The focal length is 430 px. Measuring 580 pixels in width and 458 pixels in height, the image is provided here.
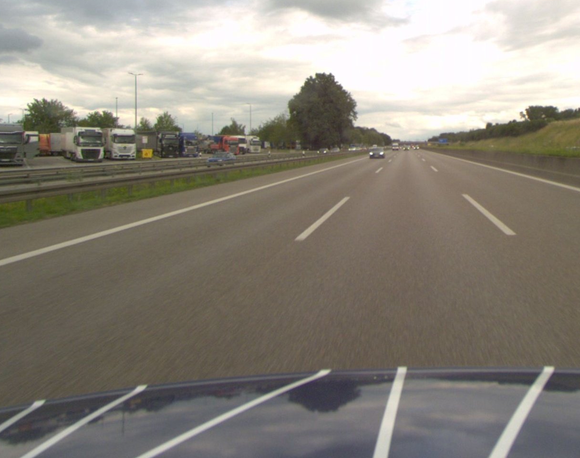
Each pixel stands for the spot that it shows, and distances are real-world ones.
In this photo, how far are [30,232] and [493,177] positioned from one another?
16623 millimetres

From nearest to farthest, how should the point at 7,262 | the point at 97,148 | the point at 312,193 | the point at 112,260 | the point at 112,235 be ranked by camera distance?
1. the point at 112,260
2. the point at 7,262
3. the point at 112,235
4. the point at 312,193
5. the point at 97,148

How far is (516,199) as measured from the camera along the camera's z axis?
1123 centimetres

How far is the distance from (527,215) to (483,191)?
4897 millimetres

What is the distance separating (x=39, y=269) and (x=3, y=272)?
17.4 inches

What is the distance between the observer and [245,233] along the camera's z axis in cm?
921

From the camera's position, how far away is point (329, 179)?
70.9 feet

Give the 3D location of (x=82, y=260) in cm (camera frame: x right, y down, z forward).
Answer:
(-305, 39, 805)

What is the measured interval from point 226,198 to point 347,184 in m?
5.25

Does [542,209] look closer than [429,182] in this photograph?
Yes

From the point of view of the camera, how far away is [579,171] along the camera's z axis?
1313 cm

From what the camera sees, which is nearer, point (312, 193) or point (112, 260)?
point (112, 260)

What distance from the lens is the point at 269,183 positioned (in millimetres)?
21643

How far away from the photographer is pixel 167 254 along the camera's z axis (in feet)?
26.0

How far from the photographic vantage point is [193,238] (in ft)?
30.1

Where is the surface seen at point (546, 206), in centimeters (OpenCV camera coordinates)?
(649, -46, 994)

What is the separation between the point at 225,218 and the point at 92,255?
11.3ft

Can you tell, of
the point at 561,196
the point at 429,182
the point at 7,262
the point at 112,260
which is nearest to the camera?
the point at 112,260

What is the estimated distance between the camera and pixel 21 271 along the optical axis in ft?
25.1

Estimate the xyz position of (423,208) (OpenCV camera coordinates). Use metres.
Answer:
(3.44, -0.46, 10.77)

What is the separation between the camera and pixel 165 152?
224 feet

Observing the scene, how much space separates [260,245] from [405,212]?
13.2 ft
